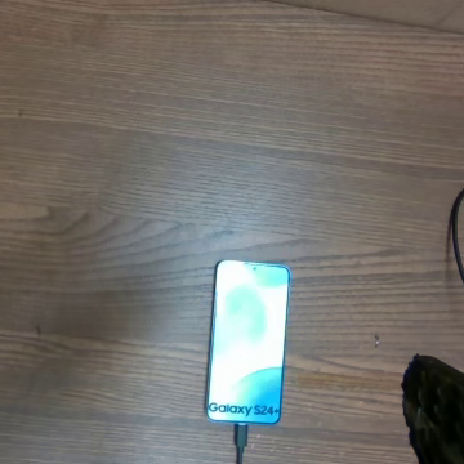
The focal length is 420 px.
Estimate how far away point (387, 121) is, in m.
0.458
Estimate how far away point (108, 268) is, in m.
0.416
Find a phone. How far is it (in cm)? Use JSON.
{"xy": [246, 355], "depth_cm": 41.6}
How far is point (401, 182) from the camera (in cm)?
45.4
